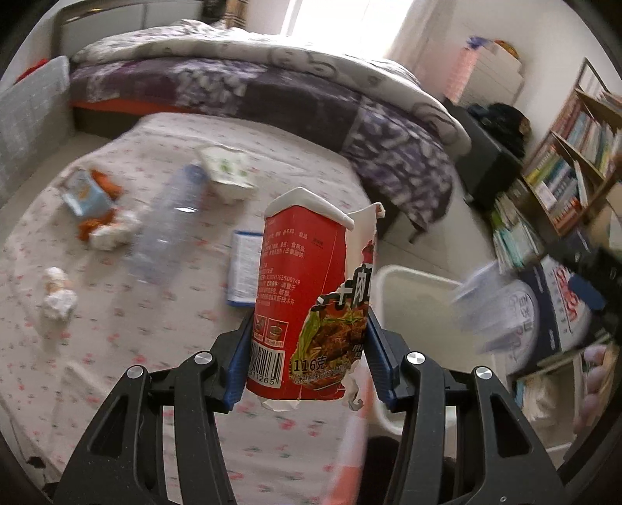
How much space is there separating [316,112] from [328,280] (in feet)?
1.58

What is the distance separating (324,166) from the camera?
0.41 m

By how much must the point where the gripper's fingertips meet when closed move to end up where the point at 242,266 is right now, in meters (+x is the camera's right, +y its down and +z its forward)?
(-0.071, -0.022, 0.112)

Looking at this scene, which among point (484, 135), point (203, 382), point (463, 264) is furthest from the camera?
point (484, 135)

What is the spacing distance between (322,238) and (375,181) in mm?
464

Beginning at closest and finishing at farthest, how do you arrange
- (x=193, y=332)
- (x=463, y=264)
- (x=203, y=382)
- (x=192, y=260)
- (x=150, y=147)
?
1. (x=203, y=382)
2. (x=193, y=332)
3. (x=192, y=260)
4. (x=150, y=147)
5. (x=463, y=264)

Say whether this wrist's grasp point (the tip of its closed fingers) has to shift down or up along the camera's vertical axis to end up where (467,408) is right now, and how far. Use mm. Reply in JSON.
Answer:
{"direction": "down", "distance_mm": 18}

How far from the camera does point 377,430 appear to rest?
213mm

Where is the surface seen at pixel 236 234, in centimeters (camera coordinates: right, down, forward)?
(-8.4, -2.2, 26.3)

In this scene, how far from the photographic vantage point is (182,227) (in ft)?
0.89

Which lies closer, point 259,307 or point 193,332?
point 259,307

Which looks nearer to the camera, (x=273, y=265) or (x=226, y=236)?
(x=273, y=265)

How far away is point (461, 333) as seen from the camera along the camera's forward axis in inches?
14.05

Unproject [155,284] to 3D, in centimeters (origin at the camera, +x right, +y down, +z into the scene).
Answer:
(-17.1, 3.4, 22.2)

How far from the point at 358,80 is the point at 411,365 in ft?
2.16

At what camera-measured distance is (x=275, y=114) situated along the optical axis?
1.571 feet

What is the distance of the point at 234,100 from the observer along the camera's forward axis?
47.5 centimetres

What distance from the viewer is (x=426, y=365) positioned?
7.0 centimetres

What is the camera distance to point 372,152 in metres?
0.48

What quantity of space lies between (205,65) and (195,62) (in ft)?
0.23

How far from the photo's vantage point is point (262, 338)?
0.291ft

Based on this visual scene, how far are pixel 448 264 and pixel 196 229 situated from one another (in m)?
0.82

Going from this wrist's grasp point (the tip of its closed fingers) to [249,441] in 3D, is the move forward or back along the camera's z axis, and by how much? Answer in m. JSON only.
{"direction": "forward", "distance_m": 0.031}

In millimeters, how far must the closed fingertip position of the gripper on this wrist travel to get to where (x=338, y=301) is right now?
40

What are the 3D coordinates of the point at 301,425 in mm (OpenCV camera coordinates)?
(-9, 160, 181)

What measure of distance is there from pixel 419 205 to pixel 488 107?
1452 millimetres

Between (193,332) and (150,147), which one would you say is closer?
(193,332)
